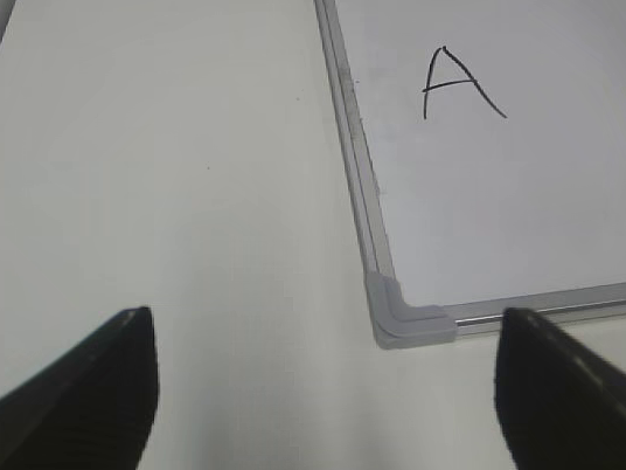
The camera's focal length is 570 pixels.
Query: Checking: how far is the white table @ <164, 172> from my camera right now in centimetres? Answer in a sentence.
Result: In camera coordinates, the white table @ <164, 172> has a depth of 45.0 centimetres.
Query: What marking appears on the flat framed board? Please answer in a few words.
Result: A handwritten capital letter A
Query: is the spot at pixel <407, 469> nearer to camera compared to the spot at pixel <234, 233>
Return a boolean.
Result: True
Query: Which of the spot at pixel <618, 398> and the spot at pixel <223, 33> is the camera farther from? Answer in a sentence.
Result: Of the spot at pixel <618, 398> and the spot at pixel <223, 33>, the more distant from the viewpoint is the spot at pixel <223, 33>.
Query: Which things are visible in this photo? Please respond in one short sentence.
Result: A framed whiteboard lies on a pale surface, with two dark gripper fingers at the lower edges.
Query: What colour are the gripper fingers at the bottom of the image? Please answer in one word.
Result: Black
